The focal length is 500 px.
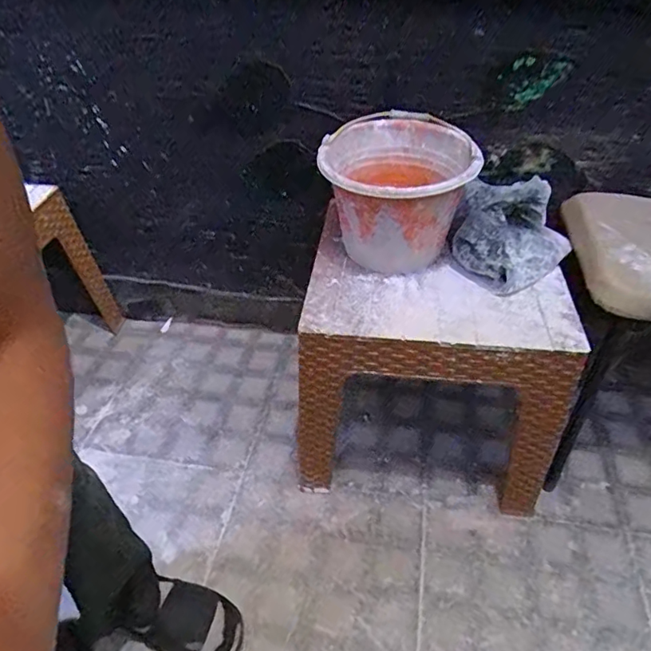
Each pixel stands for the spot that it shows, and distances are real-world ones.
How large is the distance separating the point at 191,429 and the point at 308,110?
773 millimetres

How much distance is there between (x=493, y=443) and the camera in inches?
45.09

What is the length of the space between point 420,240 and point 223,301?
74.4 centimetres

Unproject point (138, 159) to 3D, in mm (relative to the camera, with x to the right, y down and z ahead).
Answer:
(-446, -396, 1203)

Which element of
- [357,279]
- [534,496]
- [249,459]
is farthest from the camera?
[249,459]

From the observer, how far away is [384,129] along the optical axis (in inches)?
37.44

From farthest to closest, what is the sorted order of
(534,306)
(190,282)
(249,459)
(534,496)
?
(190,282) > (249,459) > (534,496) > (534,306)

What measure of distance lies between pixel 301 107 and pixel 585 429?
98.0 centimetres

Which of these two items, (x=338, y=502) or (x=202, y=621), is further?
(x=338, y=502)

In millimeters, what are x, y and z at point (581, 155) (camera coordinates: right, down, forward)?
(474, -316, 937)

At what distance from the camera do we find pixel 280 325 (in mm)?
1434

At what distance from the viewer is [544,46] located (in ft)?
2.511

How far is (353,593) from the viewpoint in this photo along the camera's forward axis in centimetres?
93.2

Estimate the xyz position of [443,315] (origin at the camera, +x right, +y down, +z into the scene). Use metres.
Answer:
(0.192, -0.016, 0.825)

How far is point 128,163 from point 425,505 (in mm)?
1037

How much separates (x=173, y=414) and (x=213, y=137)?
670 millimetres

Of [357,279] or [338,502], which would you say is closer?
[357,279]

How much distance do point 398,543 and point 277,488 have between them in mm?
281

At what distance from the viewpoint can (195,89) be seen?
1.075m

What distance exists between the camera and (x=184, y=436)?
121.2cm

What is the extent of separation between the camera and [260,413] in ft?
4.129

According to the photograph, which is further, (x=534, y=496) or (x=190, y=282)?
(x=190, y=282)

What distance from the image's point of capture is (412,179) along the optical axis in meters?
0.968
